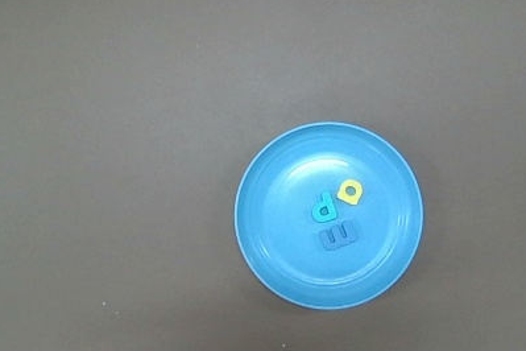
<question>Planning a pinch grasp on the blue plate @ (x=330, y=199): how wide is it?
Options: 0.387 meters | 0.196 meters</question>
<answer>0.196 meters</answer>
